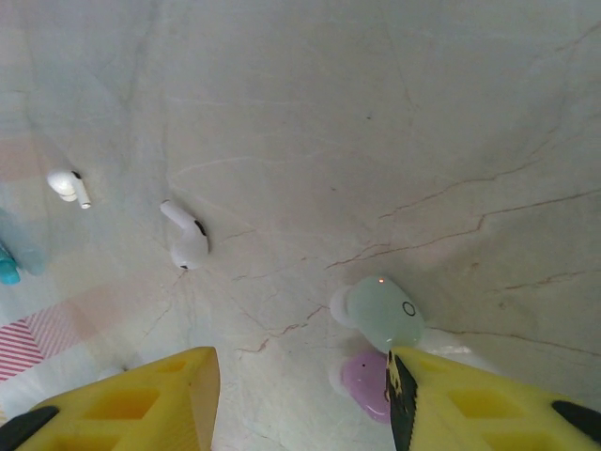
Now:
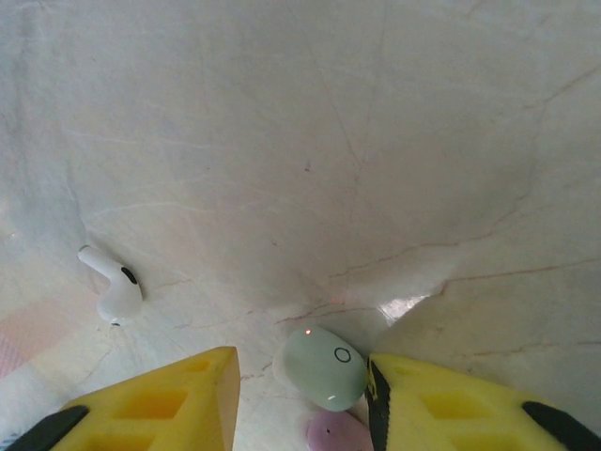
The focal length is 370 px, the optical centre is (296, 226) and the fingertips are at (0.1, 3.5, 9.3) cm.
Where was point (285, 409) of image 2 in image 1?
[323, 360]
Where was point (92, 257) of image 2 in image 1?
[171, 210]
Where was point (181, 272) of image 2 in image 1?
[247, 222]
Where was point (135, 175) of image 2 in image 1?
[220, 133]
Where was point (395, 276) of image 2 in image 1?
[438, 213]
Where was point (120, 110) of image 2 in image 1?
[217, 76]
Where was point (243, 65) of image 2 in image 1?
[326, 30]
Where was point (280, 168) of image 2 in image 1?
[345, 118]
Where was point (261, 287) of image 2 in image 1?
[316, 233]
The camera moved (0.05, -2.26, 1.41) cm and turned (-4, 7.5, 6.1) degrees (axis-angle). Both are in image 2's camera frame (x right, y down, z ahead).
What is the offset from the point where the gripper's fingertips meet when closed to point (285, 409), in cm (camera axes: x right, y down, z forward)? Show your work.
In image 1: (323, 360)
Lens distortion: small
Corrected for the turn = (323, 360) rotated by (4, -7.5, -6.1) degrees = (287, 330)
Disparity in y = 330 − 409 = -79 px
Pixels from centre = 330 − 226 = 104 px
Depth = (focal length × move down − pixels from centre × move ahead) ÷ disparity = (370 × (-2.26) − 104 × 1.41) ÷ (-79) = (-836.2 − 146.64) ÷ (-79) = -982.84 ÷ (-79) = 12.4 cm
Right of the camera = (x − centre x) × depth ÷ focal length = (285 − 296) × 12.4 ÷ 370 = -0.4 cm
Down from the camera = (y − centre y) × depth ÷ focal length = (409 − 226) × 12.4 ÷ 370 = 6.1 cm
Offset = (right, down, depth) − fingertips = (-0.4, 6.1, 12.4) − (0.1, 3.5, 9.3) = (-0.5, 2.6, 3.1) cm
Is that point where the fingertips would close? no
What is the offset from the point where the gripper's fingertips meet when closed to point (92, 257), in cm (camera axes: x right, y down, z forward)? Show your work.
In image 1: (171, 210)
Lens distortion: small
Corrected for the turn = (171, 210) rotated by (4, -7.5, -6.1) degrees = (111, 199)
Disparity in y = 199 − 257 = -58 px
Pixels from centre = 199 − 226 = -27 px
Depth = (focal length × move down − pixels from centre × move ahead) ÷ disparity = (370 × (-2.26) − (-27) × 1.41) ÷ (-58) = (-836.2 − (-38.07)) ÷ (-58) = -798.13 ÷ (-58) = 13.8 cm
Right of the camera = (x − centre x) × depth ÷ focal length = (92 − 296) × 13.8 ÷ 370 = -7.6 cm
Down from the camera = (y − centre y) × depth ÷ focal length = (257 − 226) × 13.8 ÷ 370 = 1.2 cm
Offset = (right, down, depth) − fingertips = (-7.6, 1.2, 13.8) − (0.1, 3.5, 9.3) = (-7.7, -2.3, 4.5) cm
Is that point where the fingertips would close? no
